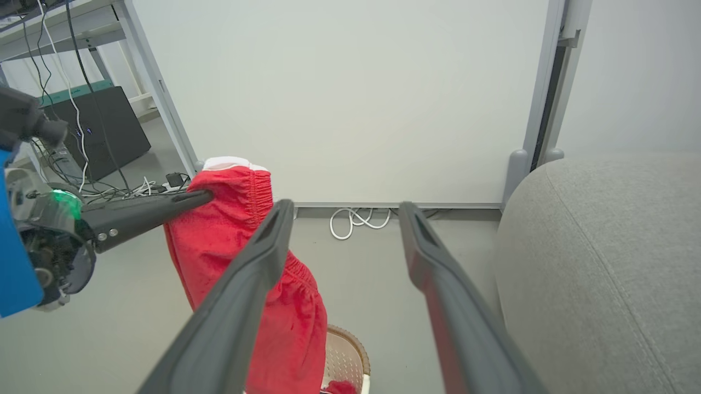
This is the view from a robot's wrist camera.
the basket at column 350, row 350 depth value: 0.405 m
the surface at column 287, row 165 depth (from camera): 0.829 m
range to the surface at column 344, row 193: 0.844 m
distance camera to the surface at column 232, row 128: 0.797 m
